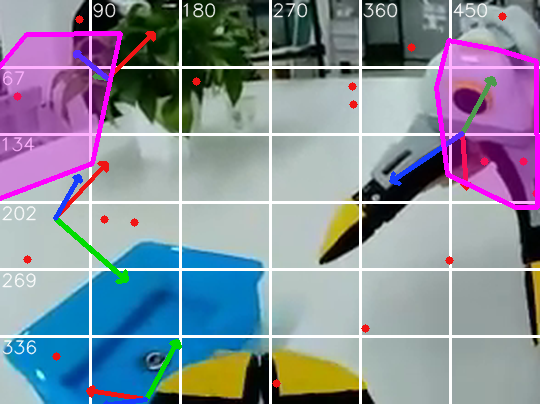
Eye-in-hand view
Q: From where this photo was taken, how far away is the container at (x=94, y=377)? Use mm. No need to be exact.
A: 246 mm
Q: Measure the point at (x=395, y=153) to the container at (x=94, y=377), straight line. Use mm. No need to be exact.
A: 279 mm
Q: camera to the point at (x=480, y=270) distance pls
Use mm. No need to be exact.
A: 328 mm
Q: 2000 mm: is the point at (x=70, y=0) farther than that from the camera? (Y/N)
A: Y
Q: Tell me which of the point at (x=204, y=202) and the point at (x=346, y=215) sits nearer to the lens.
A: The point at (x=346, y=215)
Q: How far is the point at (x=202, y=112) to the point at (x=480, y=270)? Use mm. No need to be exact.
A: 1011 mm
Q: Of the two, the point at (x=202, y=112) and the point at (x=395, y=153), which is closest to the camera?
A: The point at (x=395, y=153)
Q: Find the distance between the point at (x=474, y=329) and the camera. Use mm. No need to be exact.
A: 260 mm
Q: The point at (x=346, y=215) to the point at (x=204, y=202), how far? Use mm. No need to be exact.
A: 303 mm
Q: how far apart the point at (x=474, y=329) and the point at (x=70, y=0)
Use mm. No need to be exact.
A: 3563 mm
